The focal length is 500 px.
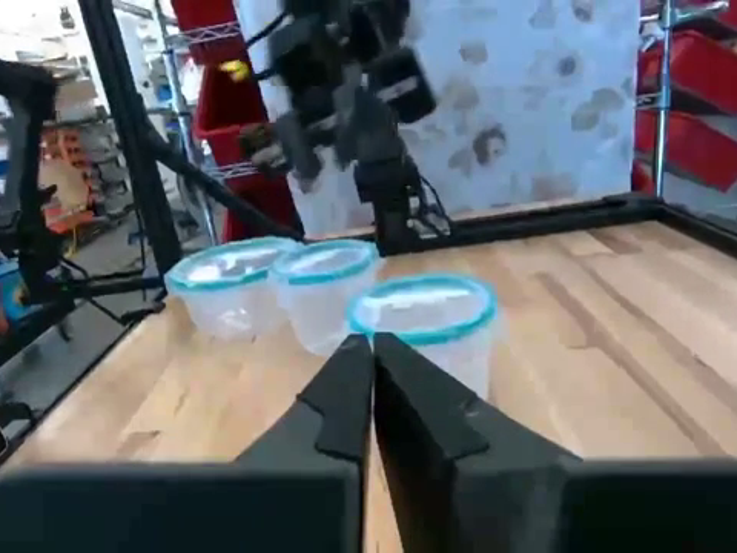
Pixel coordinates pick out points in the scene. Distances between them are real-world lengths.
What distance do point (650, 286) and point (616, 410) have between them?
214mm

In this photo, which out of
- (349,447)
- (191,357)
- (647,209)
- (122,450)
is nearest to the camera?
(349,447)

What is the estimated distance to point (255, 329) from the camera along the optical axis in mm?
546

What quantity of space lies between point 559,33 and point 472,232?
41.3cm

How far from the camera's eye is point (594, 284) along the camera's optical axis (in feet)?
1.757

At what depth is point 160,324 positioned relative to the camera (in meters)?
0.616

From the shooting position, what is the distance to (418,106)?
17.74 inches

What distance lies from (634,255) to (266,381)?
0.438 m

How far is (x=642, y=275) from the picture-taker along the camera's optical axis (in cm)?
53.8

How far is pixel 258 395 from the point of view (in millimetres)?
429

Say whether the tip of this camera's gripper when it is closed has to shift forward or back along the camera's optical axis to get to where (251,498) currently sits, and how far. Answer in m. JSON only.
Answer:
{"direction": "back", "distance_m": 0.075}

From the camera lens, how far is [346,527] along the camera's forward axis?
0.036 metres

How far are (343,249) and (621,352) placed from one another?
26.2cm

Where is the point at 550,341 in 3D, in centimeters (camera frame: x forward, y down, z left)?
(44.0, 5.6, -15.4)

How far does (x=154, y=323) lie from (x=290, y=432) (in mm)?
615

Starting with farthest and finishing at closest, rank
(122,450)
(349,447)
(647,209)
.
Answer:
1. (647,209)
2. (122,450)
3. (349,447)

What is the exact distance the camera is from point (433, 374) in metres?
0.085

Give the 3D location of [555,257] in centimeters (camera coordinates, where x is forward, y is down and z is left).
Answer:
(62.8, -2.3, -22.5)

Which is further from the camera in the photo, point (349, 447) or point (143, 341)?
point (143, 341)

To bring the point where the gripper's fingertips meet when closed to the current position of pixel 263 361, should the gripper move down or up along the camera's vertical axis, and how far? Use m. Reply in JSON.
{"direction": "down", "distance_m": 0.064}

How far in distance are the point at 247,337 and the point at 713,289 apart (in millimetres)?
457

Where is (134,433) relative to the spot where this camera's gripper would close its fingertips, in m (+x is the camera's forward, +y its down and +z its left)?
(0.284, 0.110, 0.194)

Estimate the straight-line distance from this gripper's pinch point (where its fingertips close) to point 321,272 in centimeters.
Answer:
37.3

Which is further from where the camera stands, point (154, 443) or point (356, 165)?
point (356, 165)

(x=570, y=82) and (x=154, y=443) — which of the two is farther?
(x=570, y=82)

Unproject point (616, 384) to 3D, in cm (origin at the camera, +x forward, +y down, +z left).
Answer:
(37.2, 7.8, -17.6)

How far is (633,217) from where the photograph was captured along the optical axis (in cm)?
71.3
